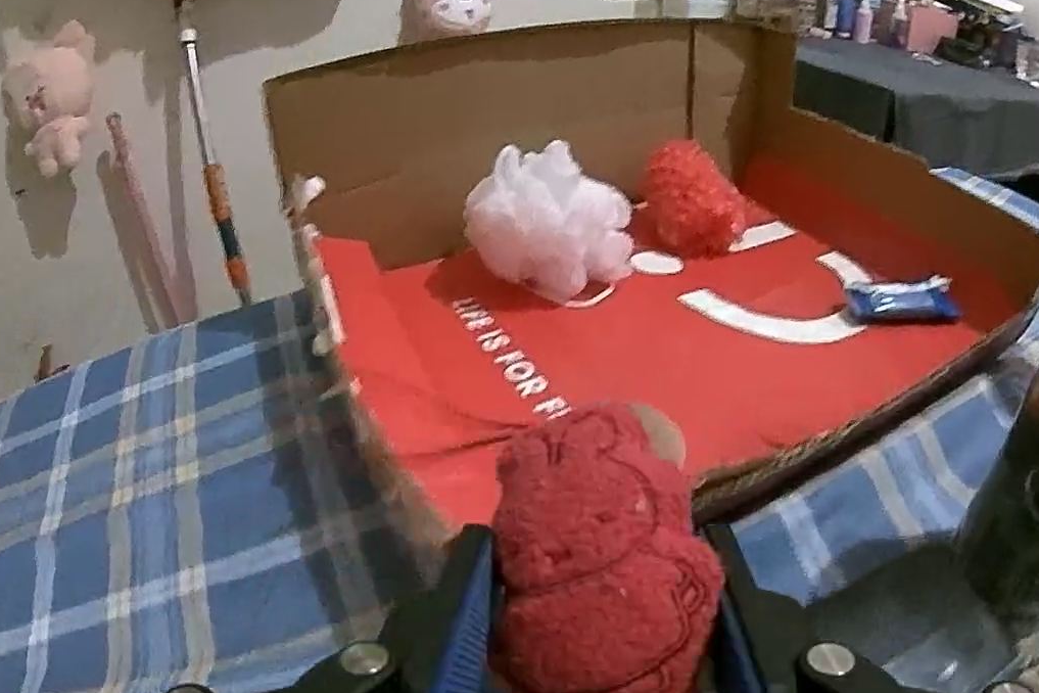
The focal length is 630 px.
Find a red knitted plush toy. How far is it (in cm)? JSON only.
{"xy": [613, 590], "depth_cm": 9.5}
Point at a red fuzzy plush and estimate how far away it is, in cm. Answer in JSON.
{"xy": [698, 211], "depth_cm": 37.4}
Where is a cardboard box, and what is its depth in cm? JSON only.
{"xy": [403, 128], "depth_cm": 32.9}
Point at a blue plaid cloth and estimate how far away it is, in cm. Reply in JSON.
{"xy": [164, 515], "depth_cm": 22.4}
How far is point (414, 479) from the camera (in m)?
0.17
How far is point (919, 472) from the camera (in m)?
0.24
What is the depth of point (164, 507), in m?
0.23
